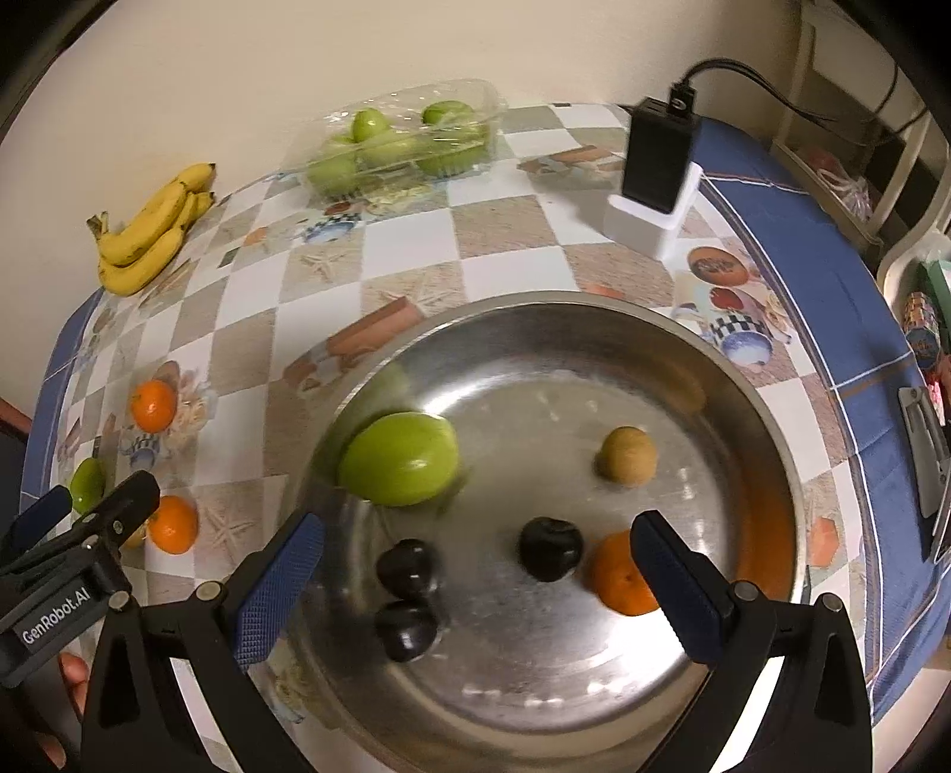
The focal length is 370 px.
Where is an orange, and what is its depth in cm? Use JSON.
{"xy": [622, 577], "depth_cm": 11.6}
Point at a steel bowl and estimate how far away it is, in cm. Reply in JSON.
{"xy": [767, 429], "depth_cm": 12.4}
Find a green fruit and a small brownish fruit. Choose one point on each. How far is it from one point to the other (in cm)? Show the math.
Green fruit: at (400, 459), depth ≈ 14.2 cm
Small brownish fruit: at (627, 455), depth ≈ 14.0 cm
Gap in the image plane ≈ 9.3 cm
Depth gap = 14.2 − 14.0 = 0.2 cm
Distance = √(gap in the image plane² + depth gap²) = √(9.3² + 0.2²) = 9.3 cm
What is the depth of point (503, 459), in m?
0.17
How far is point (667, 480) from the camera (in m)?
0.15
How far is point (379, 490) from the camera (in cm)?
14.4
